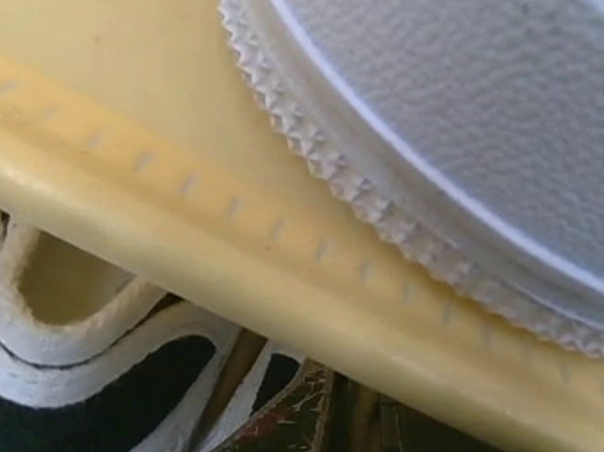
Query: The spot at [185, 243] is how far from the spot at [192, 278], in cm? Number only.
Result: 0.4
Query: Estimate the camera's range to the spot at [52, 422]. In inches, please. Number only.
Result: 5.2
